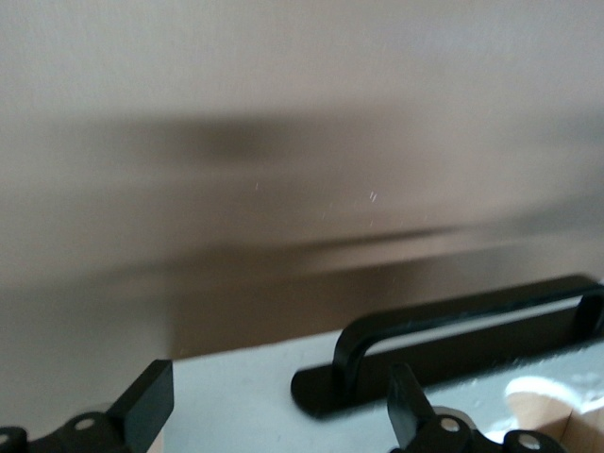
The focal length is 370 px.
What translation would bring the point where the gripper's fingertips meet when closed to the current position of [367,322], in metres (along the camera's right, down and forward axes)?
(0.047, -0.008, 0.052)

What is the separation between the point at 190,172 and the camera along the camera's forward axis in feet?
0.831

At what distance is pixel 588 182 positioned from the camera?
398mm

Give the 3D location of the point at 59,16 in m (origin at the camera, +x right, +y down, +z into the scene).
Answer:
(-0.133, -0.116, 0.197)

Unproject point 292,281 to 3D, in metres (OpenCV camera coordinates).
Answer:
(-0.011, 0.044, 0.319)

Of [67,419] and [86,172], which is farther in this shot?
[67,419]

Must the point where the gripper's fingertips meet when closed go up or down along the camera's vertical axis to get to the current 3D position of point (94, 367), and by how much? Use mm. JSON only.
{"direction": "down", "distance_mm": 47}

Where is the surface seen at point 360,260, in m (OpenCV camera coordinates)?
(0.051, 0.028, 0.335)

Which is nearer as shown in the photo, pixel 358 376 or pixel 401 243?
pixel 358 376

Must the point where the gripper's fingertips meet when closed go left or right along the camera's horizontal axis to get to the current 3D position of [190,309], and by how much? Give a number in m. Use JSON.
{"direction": "left", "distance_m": 0.083}

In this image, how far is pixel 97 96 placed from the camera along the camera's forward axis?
21.8 cm

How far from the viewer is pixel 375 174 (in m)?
0.303

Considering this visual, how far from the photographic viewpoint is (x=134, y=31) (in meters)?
0.210

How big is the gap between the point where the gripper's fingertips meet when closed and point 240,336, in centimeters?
16.8

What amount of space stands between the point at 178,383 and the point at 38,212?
16.3cm

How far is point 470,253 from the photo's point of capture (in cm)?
38.1

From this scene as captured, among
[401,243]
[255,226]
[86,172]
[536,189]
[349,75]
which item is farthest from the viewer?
[536,189]

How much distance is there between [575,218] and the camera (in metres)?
0.415

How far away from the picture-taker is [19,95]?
20.5 centimetres

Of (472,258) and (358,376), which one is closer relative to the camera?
(358,376)

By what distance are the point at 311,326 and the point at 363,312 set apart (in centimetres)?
5.5

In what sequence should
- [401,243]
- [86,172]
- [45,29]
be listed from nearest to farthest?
1. [45,29]
2. [86,172]
3. [401,243]

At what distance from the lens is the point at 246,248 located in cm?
29.2

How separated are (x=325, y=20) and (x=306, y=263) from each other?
0.607 feet

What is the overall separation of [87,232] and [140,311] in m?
0.074

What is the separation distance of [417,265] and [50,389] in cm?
33.2

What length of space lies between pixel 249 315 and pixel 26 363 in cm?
16.7
